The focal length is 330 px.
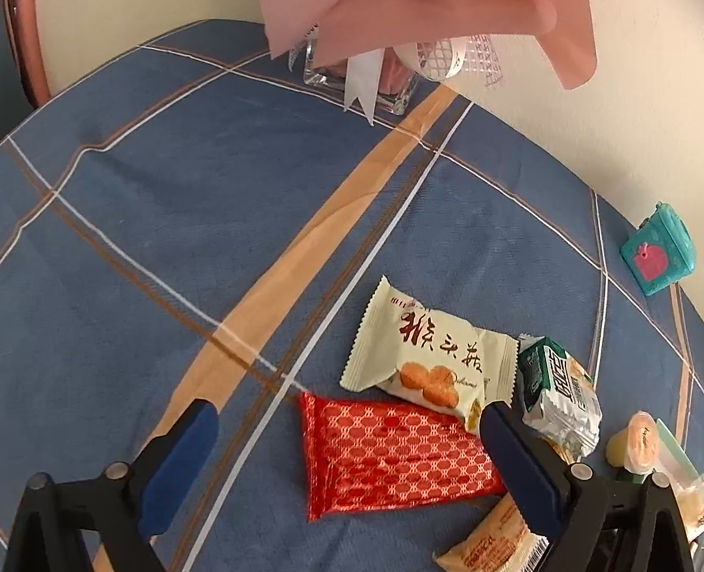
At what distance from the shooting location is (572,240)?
0.258 meters

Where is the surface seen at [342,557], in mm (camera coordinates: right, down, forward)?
(-4, 129, 115)

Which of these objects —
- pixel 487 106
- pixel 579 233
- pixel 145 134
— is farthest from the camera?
pixel 487 106

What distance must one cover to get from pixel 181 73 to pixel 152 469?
0.374 metres

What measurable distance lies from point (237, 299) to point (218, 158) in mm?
116

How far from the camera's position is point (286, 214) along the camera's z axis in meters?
0.197

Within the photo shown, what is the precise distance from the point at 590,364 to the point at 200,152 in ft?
1.118

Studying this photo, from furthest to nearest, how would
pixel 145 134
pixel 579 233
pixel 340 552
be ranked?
pixel 579 233
pixel 145 134
pixel 340 552

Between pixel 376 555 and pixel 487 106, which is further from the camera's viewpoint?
pixel 487 106

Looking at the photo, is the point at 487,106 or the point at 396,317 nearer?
the point at 396,317

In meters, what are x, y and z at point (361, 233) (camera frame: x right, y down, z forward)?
(0.006, -0.033, 0.202)

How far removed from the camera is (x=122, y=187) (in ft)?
0.595

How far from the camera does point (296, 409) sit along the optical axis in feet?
0.478

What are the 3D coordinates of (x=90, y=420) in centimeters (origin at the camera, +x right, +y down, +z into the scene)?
(-13.4, 6.6, 11.5)

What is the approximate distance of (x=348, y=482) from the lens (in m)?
0.126

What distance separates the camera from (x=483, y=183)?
0.845 ft

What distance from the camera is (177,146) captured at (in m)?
0.209

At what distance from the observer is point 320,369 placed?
6.21 inches

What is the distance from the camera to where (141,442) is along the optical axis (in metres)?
0.119

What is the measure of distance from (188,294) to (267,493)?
0.110 metres

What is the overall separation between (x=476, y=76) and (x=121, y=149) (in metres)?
0.387

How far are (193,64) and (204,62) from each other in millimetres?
14
